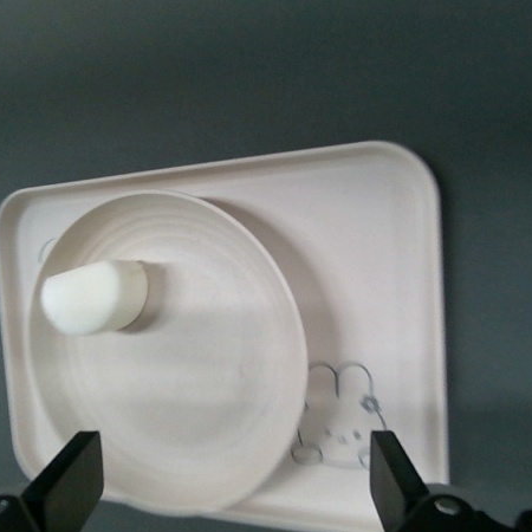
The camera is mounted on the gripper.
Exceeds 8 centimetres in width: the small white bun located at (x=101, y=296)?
No.
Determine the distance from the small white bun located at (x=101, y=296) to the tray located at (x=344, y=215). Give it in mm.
Around 144 millimetres.
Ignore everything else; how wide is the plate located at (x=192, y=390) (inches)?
Around 7.7 inches.
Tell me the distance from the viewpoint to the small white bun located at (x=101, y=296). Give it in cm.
Around 25.8 centimetres.
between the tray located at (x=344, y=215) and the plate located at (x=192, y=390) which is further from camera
The plate.
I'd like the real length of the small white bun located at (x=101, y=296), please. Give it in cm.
Around 6.0 centimetres.
